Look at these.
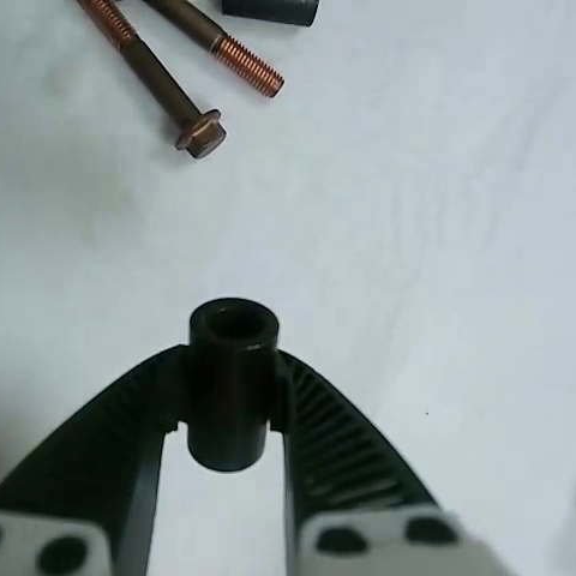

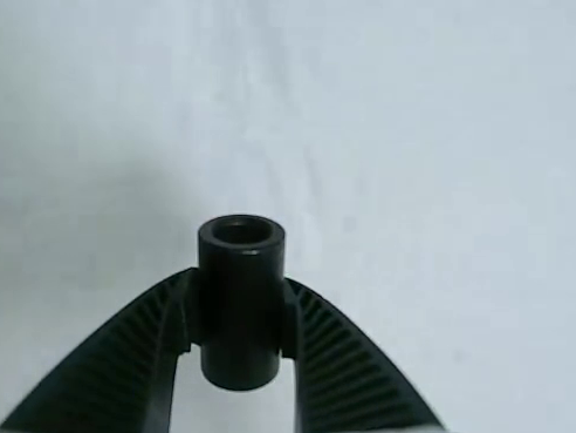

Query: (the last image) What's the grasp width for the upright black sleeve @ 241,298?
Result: 2.4 centimeters
